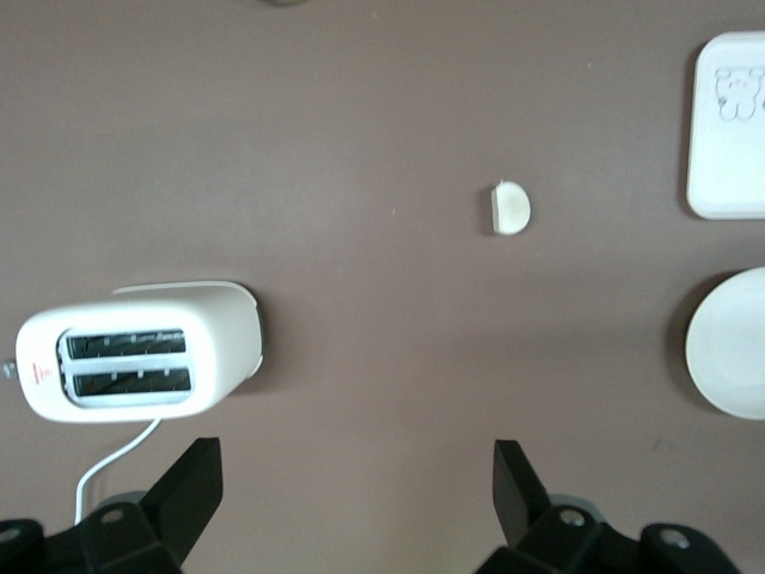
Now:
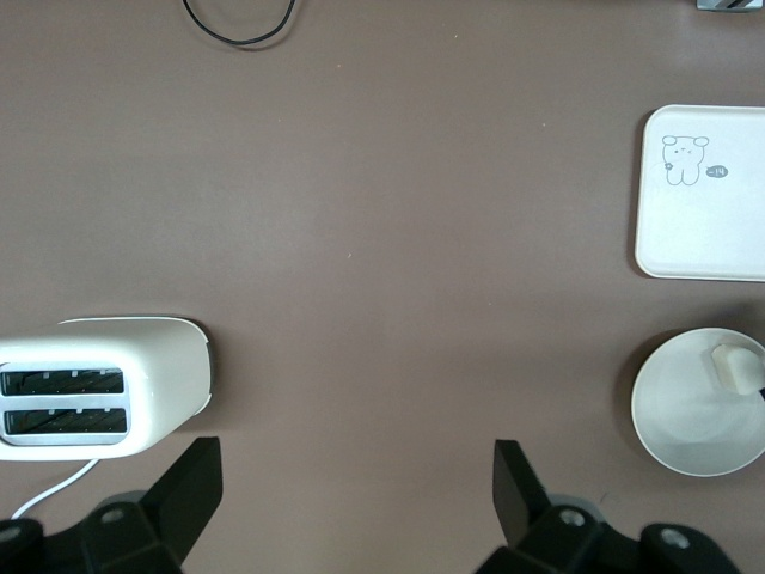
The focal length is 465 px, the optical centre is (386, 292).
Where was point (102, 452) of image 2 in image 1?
[167, 411]
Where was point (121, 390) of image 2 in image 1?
[183, 350]
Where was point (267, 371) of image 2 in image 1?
[315, 331]
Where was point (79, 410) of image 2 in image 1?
[140, 374]
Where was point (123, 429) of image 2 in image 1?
[188, 388]
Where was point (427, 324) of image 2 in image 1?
[474, 277]
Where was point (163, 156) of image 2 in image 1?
[201, 120]
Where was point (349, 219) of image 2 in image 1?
[391, 174]
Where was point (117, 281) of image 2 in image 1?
[164, 249]
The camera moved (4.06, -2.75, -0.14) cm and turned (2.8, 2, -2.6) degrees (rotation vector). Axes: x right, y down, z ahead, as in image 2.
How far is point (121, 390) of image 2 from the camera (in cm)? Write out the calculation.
In image 1: (183, 350)
Lens distortion: small
Corrected for the turn = (183, 350) rotated by (-2.8, -2, 2.6) degrees = (159, 364)
Parallax in x = 159 - 121 = 38 px
Pixels from centre = 159 - 386 = -227 px
Depth = (focal length * move right - pixels from centre * move ahead) / parallax = (465 * 4.06 - (-227) * (-0.14)) / 38 = (1887.9 - 31.78) / 38 = 1856.12 / 38 = 48.8 cm
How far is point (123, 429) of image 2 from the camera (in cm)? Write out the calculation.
In image 1: (188, 388)
Lens distortion: small
Corrected for the turn = (188, 388) rotated by (-2.8, -2, 2.6) degrees = (161, 404)
Parallax in x = 161 - 123 = 38 px
Pixels from centre = 161 - 386 = -225 px
Depth = (focal length * move right - pixels from centre * move ahead) / parallax = (465 * 4.06 - (-225) * (-0.14)) / 38 = (1887.9 - 31.5) / 38 = 1856.4 / 38 = 48.9 cm
